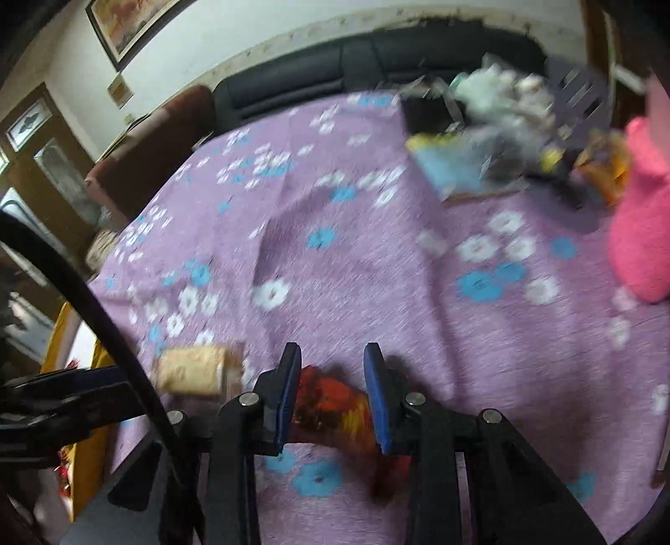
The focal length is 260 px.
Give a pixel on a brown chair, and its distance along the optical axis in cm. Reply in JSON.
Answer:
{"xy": [159, 138], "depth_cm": 99.2}

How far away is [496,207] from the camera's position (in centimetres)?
16.1

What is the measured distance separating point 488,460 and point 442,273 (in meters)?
0.111

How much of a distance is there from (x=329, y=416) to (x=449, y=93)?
295mm

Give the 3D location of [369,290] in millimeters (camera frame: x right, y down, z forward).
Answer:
(22, 4, 154)

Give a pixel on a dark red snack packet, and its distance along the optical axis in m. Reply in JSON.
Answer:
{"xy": [335, 402], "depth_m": 0.104}

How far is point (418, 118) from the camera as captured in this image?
0.718ft

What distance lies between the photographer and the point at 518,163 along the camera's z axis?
155mm

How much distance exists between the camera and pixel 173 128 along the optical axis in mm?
1057

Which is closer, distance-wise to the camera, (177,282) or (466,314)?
(466,314)

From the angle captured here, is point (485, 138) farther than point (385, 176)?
No

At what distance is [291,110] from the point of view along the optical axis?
388mm

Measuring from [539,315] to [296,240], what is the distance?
0.178 meters

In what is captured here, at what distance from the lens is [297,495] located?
0.337ft

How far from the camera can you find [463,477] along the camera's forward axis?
0.084m

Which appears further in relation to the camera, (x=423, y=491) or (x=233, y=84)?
(x=233, y=84)

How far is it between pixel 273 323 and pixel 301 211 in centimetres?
10.5

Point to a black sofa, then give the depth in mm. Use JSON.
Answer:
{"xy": [368, 67], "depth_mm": 806}

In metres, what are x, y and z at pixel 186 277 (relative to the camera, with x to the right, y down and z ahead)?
(-0.126, -0.005, 0.198)

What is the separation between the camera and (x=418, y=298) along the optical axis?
135 mm
